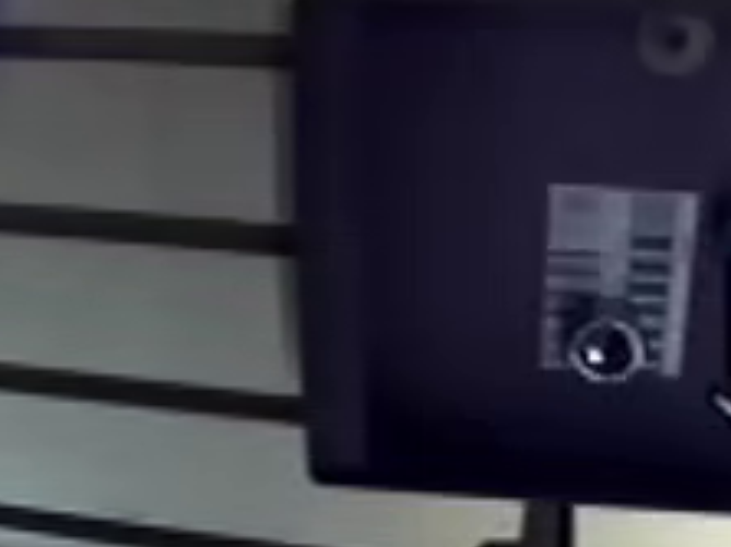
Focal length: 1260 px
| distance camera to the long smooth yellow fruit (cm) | not visible |
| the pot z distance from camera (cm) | not in the image |
